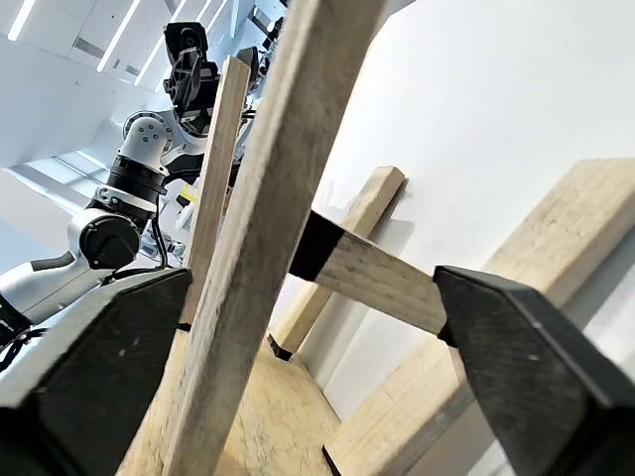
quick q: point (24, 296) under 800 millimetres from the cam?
yes
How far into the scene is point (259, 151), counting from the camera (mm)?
about 74 millimetres
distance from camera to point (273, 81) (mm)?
about 75 millimetres
